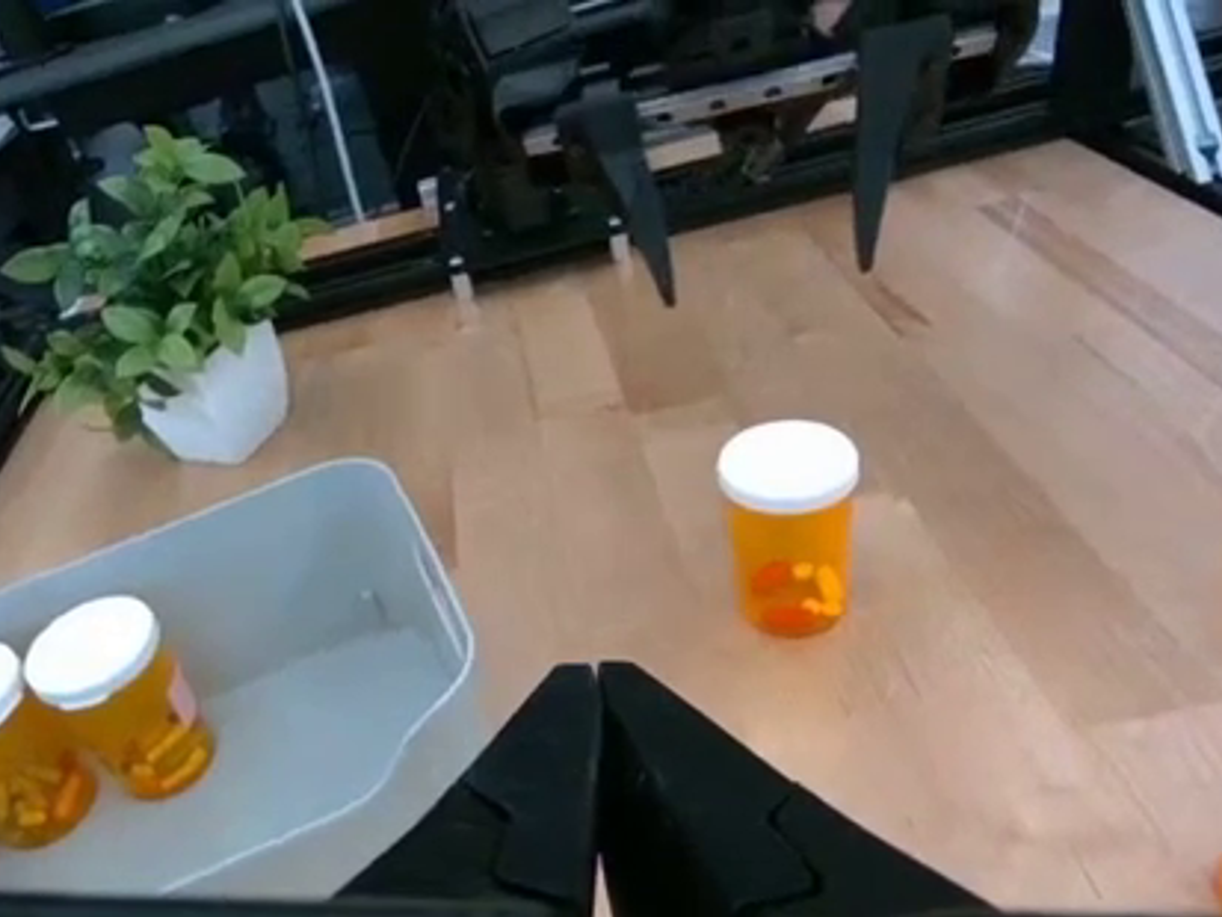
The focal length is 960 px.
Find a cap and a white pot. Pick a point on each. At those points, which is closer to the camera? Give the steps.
Cap: at (96, 649), depth ≈ 32.9 cm
White pot: at (214, 424), depth ≈ 49.6 cm
Depths: 32.9 < 49.6
Closer to the camera: cap
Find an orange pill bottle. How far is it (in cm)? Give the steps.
Pixel: (785, 459)
Opposite edges: (788, 421), (788, 634)
Size in the image = 634 − 421 = 213 px
Actual size ≈ 7.5 cm
Depth = focal length × actual size / size in the image = 960 × 7.5 / 213 = 33.8 cm
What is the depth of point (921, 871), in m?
0.061
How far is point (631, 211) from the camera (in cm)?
35.5
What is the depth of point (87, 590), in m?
0.347
